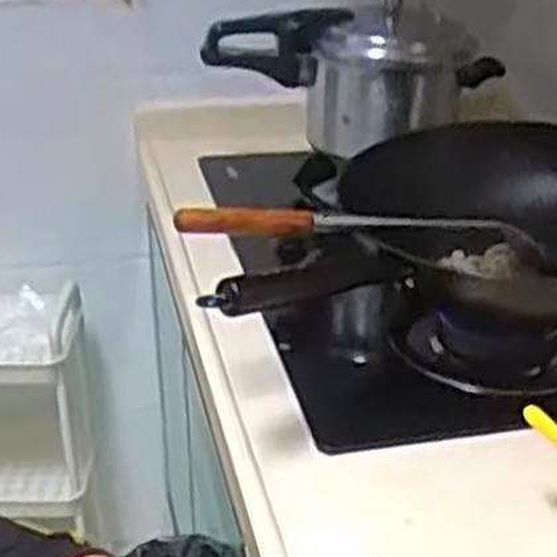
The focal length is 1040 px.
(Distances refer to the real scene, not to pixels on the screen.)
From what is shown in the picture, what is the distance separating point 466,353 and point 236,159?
778 millimetres

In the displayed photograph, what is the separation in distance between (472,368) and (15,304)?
3.116 ft

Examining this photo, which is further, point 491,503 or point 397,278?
point 397,278

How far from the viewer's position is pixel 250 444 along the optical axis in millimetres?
952

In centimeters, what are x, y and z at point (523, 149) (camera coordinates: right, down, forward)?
(30.5, -16.0, 129.7)

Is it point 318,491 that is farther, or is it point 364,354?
point 364,354

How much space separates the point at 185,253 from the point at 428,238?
11.83 inches

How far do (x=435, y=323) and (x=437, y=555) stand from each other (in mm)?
361

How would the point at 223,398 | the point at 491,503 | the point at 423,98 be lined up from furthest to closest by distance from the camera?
1. the point at 423,98
2. the point at 223,398
3. the point at 491,503

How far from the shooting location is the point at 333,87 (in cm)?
153.1

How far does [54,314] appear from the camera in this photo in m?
1.74

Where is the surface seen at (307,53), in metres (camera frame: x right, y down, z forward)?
(0.043, -0.315, 1.513)

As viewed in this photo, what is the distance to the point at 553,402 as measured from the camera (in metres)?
1.04

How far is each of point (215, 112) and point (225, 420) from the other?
99.7 centimetres

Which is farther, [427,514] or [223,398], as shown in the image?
[223,398]

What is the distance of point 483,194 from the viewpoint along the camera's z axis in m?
1.29

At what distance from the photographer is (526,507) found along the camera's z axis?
33.49 inches

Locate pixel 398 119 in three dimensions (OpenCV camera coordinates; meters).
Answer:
(0.178, -0.232, 1.552)

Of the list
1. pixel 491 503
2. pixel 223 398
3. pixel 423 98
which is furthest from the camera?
pixel 423 98

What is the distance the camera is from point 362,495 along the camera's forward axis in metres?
0.89

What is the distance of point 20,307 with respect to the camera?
5.931ft

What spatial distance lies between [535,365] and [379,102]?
54.6cm

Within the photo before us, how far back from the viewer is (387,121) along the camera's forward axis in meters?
1.53
